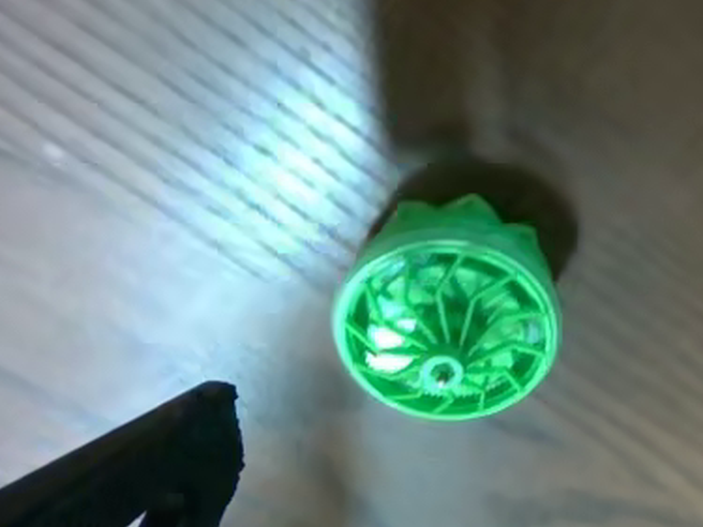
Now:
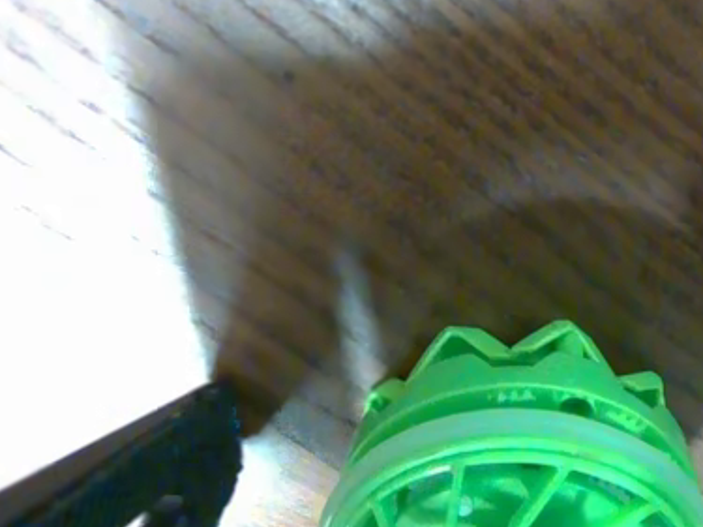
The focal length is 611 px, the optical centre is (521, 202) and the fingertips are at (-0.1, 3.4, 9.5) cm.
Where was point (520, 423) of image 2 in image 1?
[439, 233]
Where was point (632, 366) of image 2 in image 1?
[513, 220]
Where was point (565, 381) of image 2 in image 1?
[467, 217]
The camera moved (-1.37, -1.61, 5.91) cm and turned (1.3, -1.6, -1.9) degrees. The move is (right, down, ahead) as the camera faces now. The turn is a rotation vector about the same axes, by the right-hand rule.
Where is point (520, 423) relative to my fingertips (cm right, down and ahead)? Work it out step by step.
Same point in image 1: (439, 233)
Lens distortion: small
Without the rotation = (439, 233) rotated by (-1.3, 1.6, 1.9) degrees = (455, 244)
Shift in y = 244 - 423 = -179 px
Pixels from centre = 244 - 202 = 42 px
Depth = (focal length × move down - pixels from centre × move ahead) / shift = (611 × (-1.61) - 42 × 5.91) / (-179) = (-983.71 - 248.22) / (-179) = -1231.93 / (-179) = 6.9 cm
Right of the camera = (x - centre x) × depth / focal length = (520 - 521) × 6.9 / 611 = 0.0 cm
Down from the camera = (y - centre y) × depth / focal length = (423 - 202) × 6.9 / 611 = 2.5 cm
From the fingertips = (right, down, depth) - fingertips = (0.0, 2.5, 6.9) - (-0.1, 3.4, 9.5) = (0.1, -0.9, -2.6) cm
Would closing now pinch that exact spot? no
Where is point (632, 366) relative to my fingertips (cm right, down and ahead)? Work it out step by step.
Same point in image 1: (513, 220)
Lens distortion: small
Without the rotation = (513, 220) rotated by (-1.3, 1.6, 1.9) degrees = (529, 234)
Shift in y = 234 - 366 = -132 px
Pixels from centre = 234 - 202 = 32 px
Depth = (focal length × move down - pixels from centre × move ahead) / shift = (611 × (-1.61) - 32 × 5.91) / (-132) = (-983.71 - 189.12) / (-132) = -1172.83 / (-132) = 8.9 cm
Right of the camera = (x - centre x) × depth / focal length = (632 - 521) × 8.9 / 611 = 1.6 cm
Down from the camera = (y - centre y) × depth / focal length = (366 - 202) × 8.9 / 611 = 2.4 cm
From the fingertips = (right, down, depth) - fingertips = (1.6, 2.4, 8.9) - (-0.1, 3.4, 9.5) = (1.7, -1.0, -0.6) cm
Would closing now pinch that exact spot? maybe
